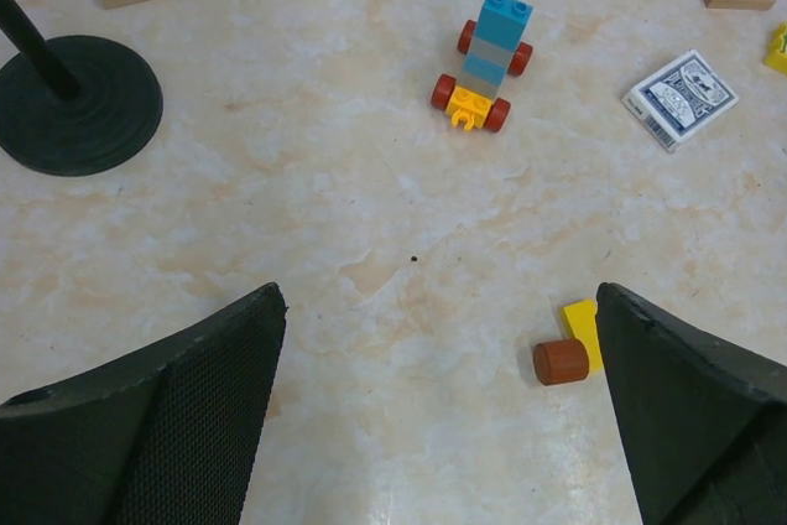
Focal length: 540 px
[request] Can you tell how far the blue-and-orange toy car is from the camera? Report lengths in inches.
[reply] About 14.9 inches.
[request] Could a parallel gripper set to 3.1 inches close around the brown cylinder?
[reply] Yes.
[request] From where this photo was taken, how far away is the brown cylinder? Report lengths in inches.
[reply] About 14.3 inches.
